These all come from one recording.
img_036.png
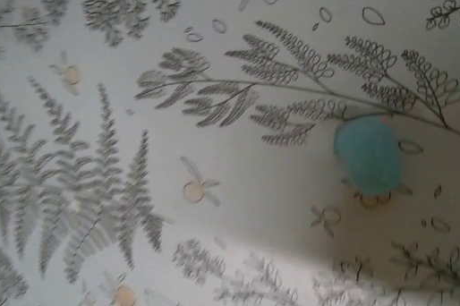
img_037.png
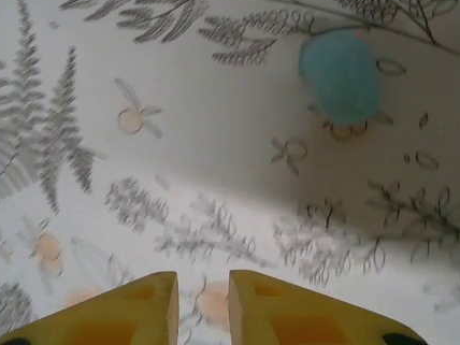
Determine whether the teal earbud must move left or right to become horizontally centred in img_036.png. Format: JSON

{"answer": "left"}

